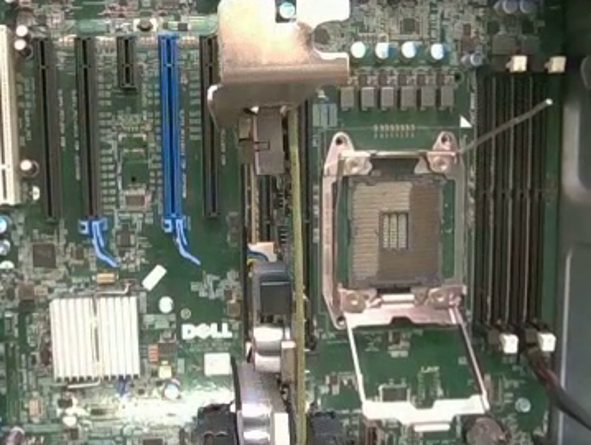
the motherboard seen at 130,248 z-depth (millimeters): 326
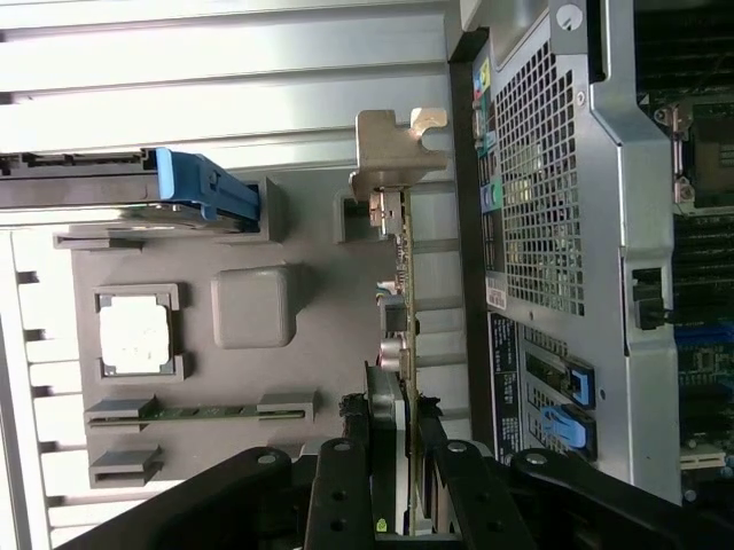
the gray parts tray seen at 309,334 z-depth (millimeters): 306
